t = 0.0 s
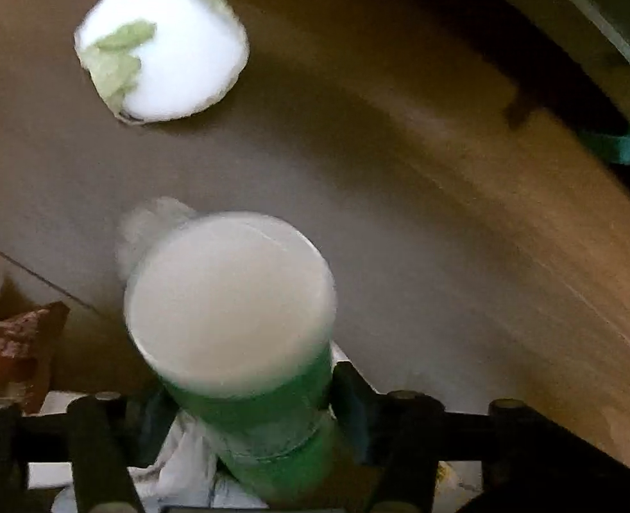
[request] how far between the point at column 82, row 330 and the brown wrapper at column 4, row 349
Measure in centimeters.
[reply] 4.7cm.
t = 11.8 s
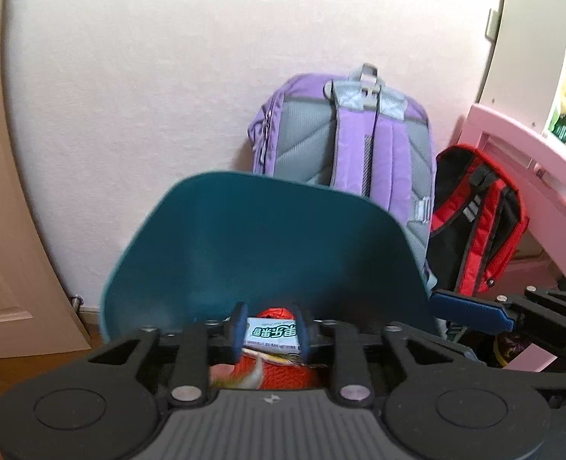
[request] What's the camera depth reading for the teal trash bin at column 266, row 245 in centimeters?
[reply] 33.5cm.
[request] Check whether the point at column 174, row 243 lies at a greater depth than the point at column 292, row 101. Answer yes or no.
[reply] No.
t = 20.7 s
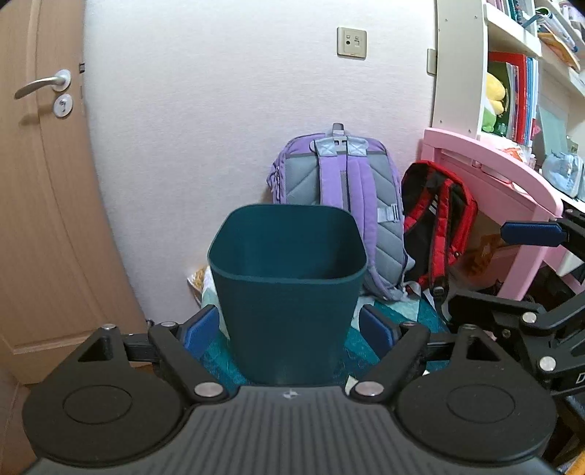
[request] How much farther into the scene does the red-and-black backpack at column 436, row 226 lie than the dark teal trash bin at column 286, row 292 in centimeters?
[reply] 31.6cm.
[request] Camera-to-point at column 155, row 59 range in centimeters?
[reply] 49.6cm.
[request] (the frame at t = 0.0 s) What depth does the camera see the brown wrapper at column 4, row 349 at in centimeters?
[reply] 17.1cm.
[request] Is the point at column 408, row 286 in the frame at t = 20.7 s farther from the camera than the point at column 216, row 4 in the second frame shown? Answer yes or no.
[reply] Yes.
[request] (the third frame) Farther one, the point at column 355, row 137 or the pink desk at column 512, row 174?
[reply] The point at column 355, row 137.
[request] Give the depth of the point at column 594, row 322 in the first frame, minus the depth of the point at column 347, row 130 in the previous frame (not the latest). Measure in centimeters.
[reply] -9.0cm.
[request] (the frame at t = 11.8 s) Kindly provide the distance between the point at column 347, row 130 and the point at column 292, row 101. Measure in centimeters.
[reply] 9.0cm.
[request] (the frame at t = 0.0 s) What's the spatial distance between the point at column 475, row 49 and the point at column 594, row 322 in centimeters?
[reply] 19.7cm.
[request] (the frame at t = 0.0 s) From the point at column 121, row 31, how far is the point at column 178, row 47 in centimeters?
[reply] 2.8cm.
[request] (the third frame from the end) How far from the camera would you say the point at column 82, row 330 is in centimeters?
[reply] 21.5cm.
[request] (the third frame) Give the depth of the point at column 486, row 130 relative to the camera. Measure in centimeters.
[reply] 57.4cm.
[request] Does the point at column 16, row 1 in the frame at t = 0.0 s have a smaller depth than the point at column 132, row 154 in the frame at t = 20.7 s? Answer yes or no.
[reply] Yes.
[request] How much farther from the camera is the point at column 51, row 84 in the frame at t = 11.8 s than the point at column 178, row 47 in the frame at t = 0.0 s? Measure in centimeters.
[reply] 14.7cm.
